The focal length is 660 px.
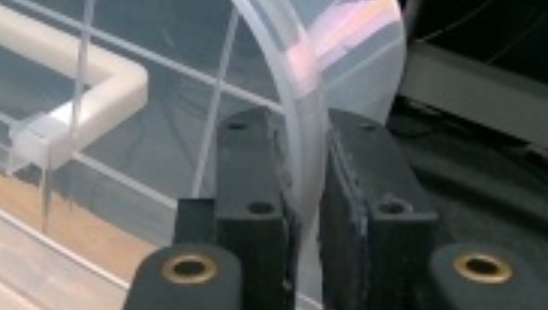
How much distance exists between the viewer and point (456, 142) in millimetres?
1991

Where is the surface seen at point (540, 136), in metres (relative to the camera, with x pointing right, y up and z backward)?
(0.626, 0.045, -1.571)

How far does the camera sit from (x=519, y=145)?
199.6cm

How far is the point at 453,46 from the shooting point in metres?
1.783

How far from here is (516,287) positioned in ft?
0.229

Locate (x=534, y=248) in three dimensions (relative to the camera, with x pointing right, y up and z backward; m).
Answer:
(0.637, -0.226, -1.651)

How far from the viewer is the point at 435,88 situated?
1.610m

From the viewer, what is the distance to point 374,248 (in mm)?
79

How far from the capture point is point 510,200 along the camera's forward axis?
180.0cm

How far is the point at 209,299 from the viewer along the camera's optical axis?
0.217 ft

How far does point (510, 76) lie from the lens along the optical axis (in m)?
1.548
